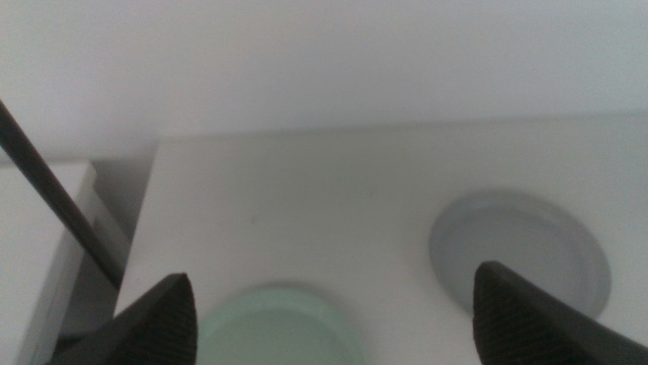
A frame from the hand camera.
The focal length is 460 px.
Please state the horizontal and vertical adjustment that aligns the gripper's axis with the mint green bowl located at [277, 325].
5.1 centimeters to the left / 23.5 centimeters down
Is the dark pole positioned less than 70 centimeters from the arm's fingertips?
yep
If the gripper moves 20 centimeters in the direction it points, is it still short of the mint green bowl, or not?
yep
